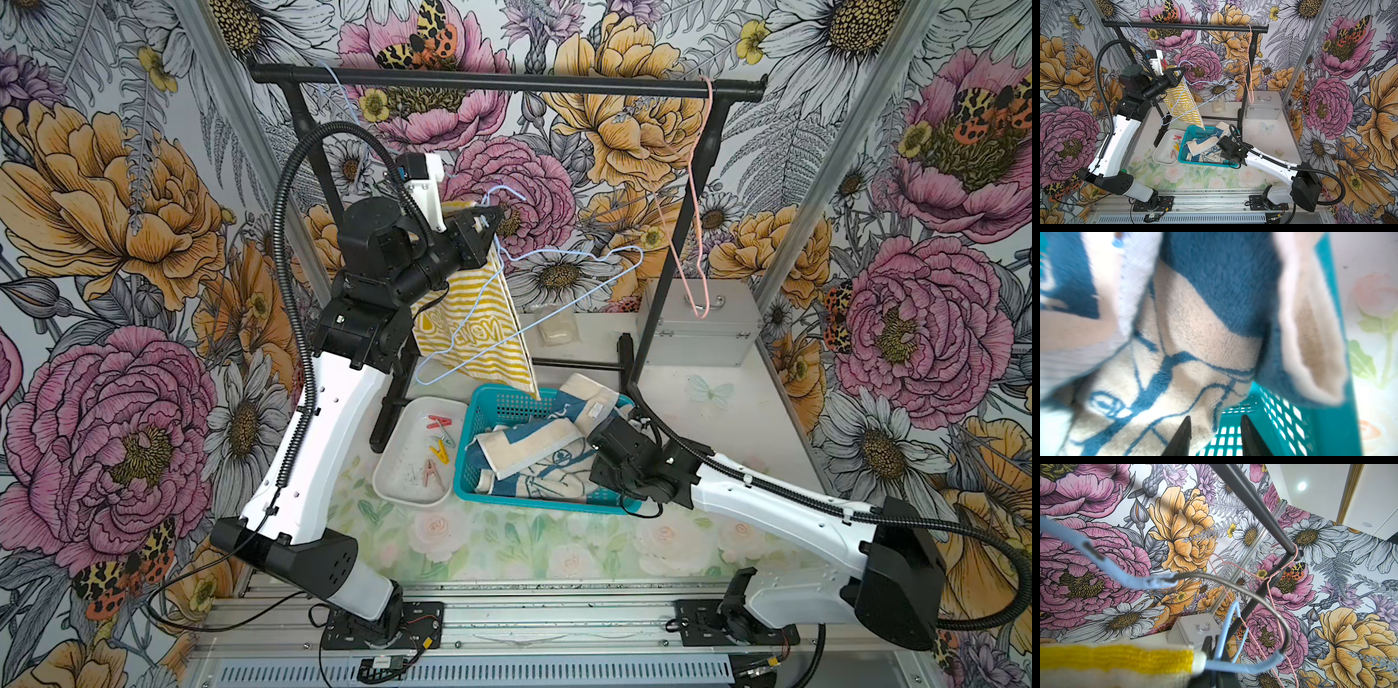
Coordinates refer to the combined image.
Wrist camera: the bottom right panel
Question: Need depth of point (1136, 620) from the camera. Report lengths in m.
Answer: It's roughly 0.574 metres from the lens.

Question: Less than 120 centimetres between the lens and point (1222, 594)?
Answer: Yes

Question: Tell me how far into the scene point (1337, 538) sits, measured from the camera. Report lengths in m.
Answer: Depth: 0.577 metres.

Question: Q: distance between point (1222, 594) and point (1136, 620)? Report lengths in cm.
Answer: Around 54.1 centimetres.

